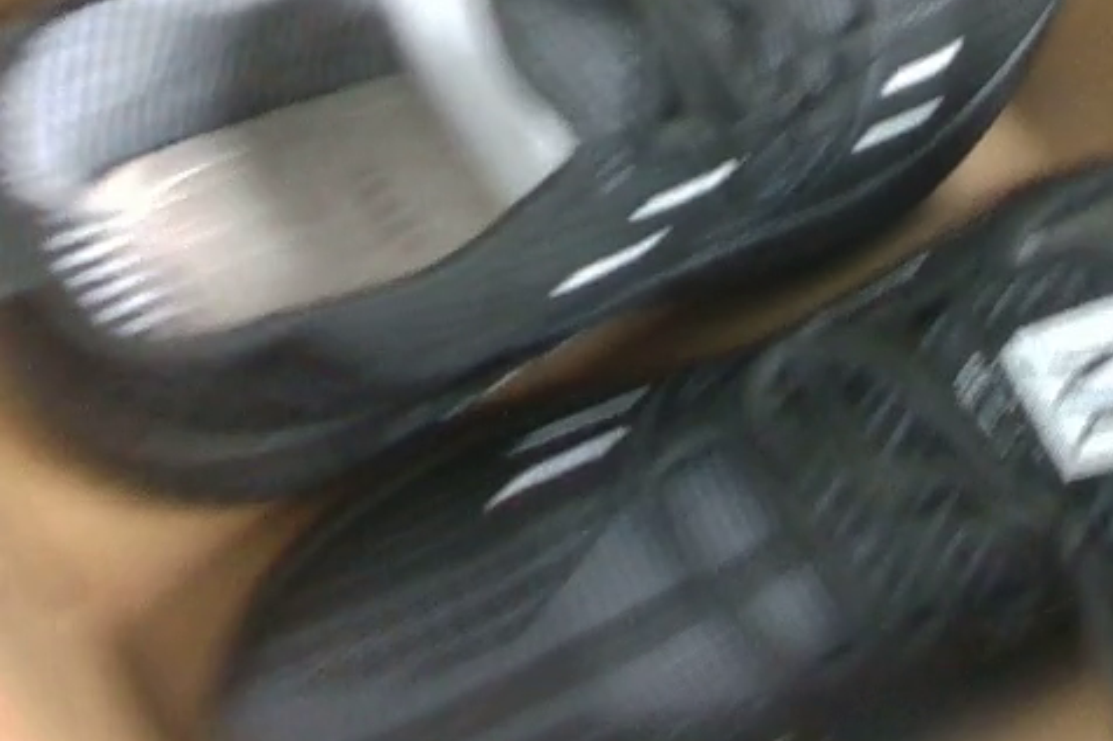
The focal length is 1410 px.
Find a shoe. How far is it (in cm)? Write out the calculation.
Location: (590, 629)
Opposite edges: (802, 328), (956, 676)
Size in pixels = √((956 - 802)² + (676 - 328)²) = 381 px
True size ≈ 6.7 cm
Depth = focal length · true size / size in pixels = 1410 · 6.7 / 381 = 24.8 cm
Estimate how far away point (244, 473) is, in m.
0.259
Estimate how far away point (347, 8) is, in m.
0.268
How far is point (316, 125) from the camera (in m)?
0.279
